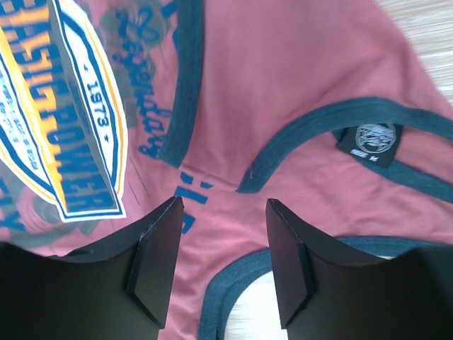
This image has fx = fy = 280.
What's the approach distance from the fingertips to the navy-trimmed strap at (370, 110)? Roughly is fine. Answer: about 0.06 m
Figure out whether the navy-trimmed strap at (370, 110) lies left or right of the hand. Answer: right
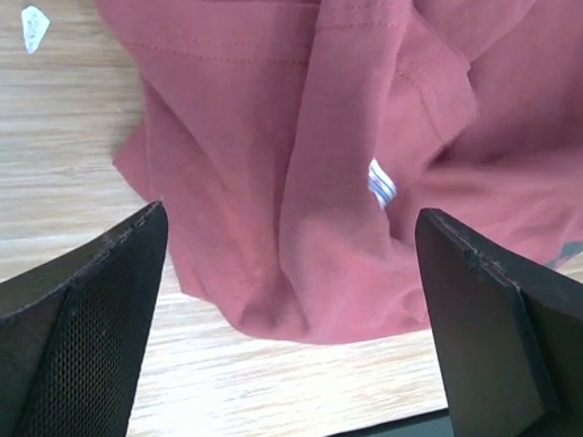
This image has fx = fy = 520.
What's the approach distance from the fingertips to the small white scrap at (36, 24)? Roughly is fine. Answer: about 0.08 m
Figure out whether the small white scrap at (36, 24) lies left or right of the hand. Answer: left
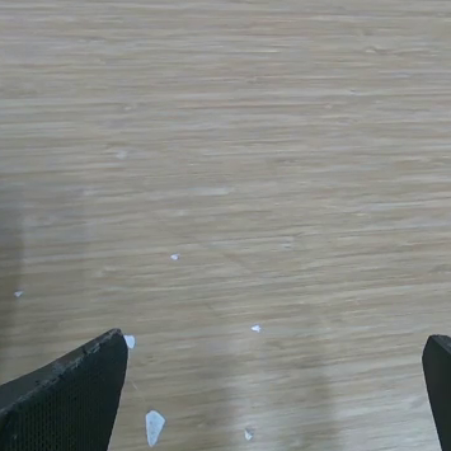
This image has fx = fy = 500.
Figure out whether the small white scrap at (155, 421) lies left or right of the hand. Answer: left
